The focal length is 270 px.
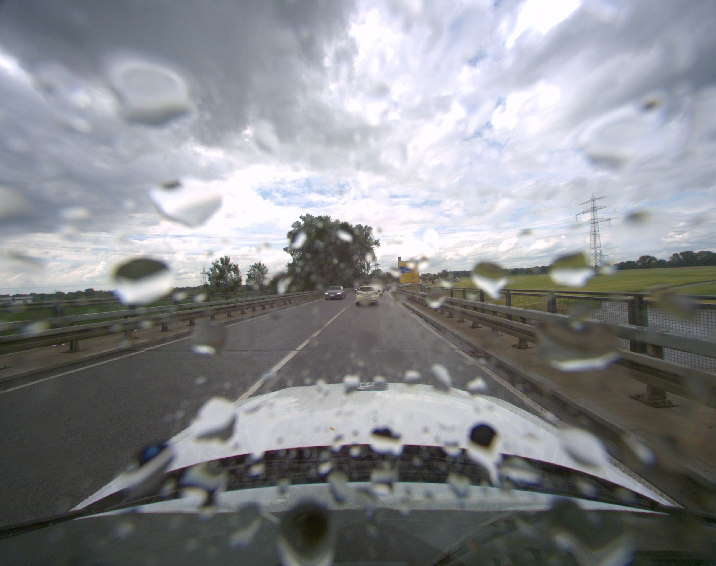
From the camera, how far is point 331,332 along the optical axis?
8578 mm

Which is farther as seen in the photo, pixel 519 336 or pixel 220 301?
pixel 220 301

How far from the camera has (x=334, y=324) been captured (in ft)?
35.1

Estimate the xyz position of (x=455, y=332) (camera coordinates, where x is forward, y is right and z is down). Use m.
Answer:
(8.03, 2.76, 1.51)

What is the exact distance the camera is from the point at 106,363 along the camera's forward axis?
18.0ft

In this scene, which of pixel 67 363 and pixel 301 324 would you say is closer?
pixel 67 363

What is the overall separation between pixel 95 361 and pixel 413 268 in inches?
2014

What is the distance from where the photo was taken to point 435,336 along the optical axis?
7817mm

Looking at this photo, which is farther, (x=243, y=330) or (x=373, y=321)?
(x=373, y=321)

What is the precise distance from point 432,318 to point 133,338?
1009 cm

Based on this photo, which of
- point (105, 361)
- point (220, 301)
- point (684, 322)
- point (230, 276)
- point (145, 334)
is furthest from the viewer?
point (230, 276)

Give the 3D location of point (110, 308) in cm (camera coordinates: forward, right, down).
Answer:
(820, -772, 81)

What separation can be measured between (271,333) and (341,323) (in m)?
2.85

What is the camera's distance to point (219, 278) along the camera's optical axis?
47004mm

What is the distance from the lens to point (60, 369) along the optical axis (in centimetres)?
509

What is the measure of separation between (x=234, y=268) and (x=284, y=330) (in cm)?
4563

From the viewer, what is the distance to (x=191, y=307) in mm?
10162

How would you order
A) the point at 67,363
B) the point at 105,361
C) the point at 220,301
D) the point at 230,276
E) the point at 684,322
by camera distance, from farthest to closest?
1. the point at 230,276
2. the point at 220,301
3. the point at 105,361
4. the point at 67,363
5. the point at 684,322

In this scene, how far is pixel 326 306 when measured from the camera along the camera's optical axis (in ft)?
64.0

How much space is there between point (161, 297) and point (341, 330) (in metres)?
7.08

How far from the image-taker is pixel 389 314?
540 inches

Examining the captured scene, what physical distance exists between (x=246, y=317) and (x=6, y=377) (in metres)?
8.38

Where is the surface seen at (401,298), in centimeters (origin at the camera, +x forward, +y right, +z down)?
(2641, 380, 169)
